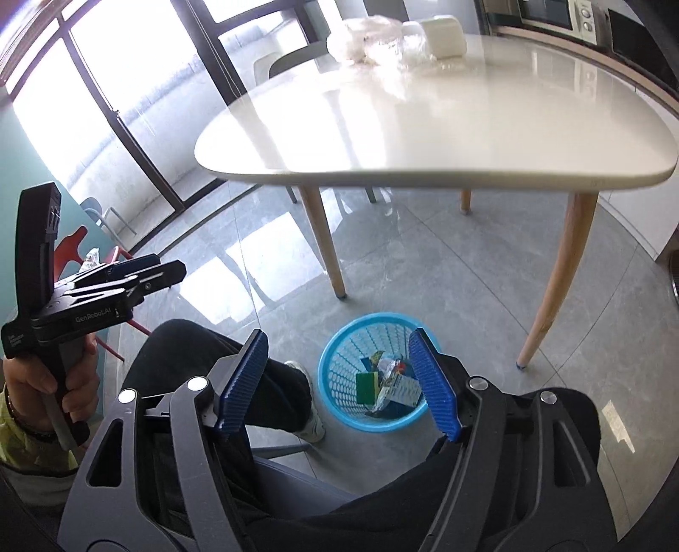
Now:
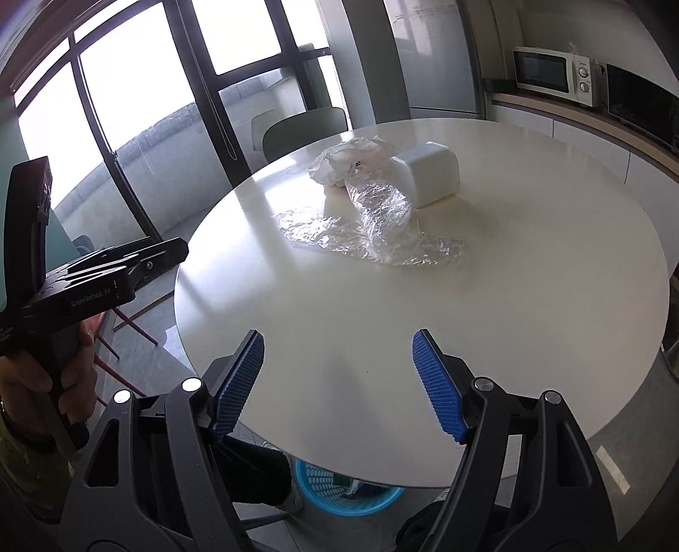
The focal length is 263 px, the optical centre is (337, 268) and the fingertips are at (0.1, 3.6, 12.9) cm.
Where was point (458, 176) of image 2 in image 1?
[463, 39]
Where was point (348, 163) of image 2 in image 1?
[365, 34]
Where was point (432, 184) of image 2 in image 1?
[440, 43]
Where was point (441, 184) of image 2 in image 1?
[448, 44]
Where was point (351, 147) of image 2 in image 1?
[367, 21]
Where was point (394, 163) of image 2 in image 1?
[406, 27]
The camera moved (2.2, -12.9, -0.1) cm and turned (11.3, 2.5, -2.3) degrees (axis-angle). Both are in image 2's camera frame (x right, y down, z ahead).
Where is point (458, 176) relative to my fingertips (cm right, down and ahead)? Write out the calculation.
In image 1: (463, 39)
Lens distortion: too large to triangulate
Depth by eye ≈ 25.7 cm
Right of the camera ≈ 13.4 cm
Down from the camera ≈ -10.3 cm
From the fingertips = (right, down, depth) - fingertips = (13.4, -10.3, 25.7) - (0.1, 3.6, 12.9) = (13.3, -13.9, 12.8) cm
Between the fingers? no
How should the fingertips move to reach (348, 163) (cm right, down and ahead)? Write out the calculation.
In image 1: (365, 34)
Lens distortion: too large to triangulate
Depth by eye ≈ 28.1 cm
Right of the camera ≈ 1.2 cm
Down from the camera ≈ -11.9 cm
From the fingertips = (right, down, depth) - fingertips = (1.2, -11.9, 28.1) - (0.1, 3.6, 12.9) = (1.1, -15.5, 15.2) cm
Between the fingers? no
